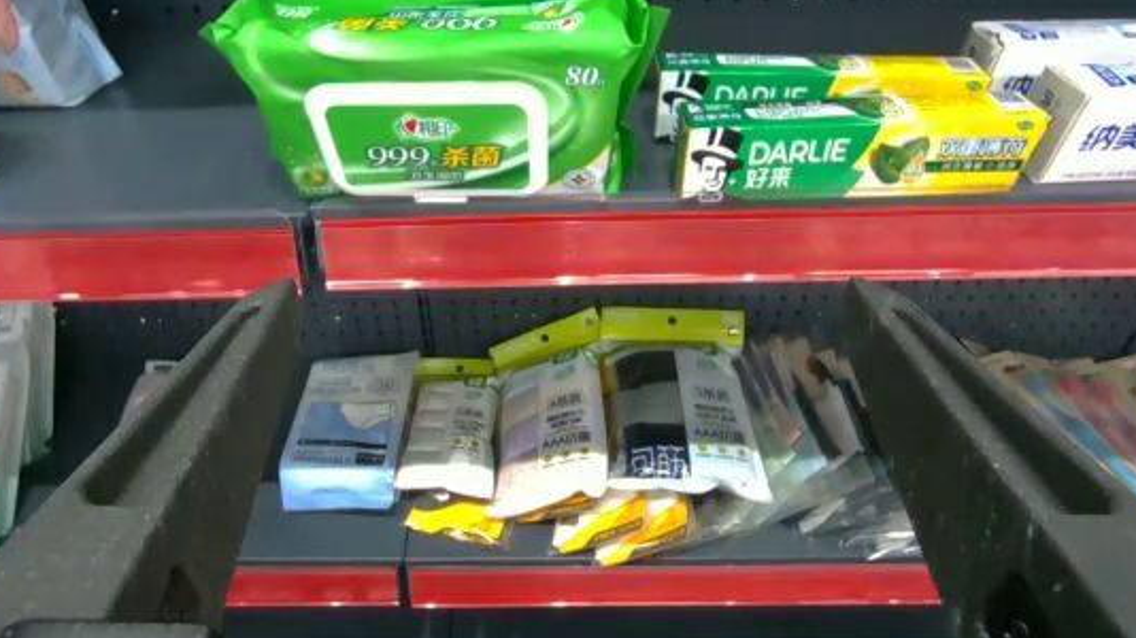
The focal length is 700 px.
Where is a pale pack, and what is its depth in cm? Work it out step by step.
Position in the image: (1122, 105)
Endpoints: (1110, 64), (1110, 179)
Size in pixels = 179 − 64 = 115 px
Actual size ≈ 6.3 cm
Depth = focal length × actual size / size in pixels = 700 × 6.3 / 115 = 38.3 cm
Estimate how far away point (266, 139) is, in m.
0.456
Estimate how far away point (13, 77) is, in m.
0.480
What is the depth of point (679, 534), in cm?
66.0
